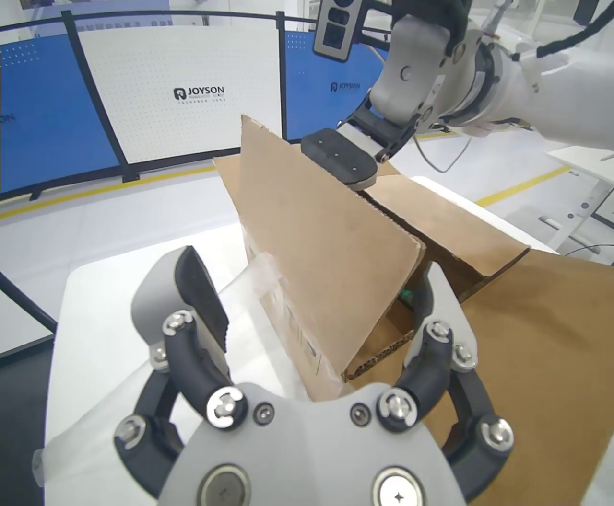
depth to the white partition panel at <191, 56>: 1.676 meters.
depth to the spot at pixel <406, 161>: 2.589 meters.
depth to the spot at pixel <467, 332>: 0.087 meters.
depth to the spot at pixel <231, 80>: 1.905 meters.
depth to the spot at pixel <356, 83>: 2.442 meters.
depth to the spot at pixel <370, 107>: 0.173 meters.
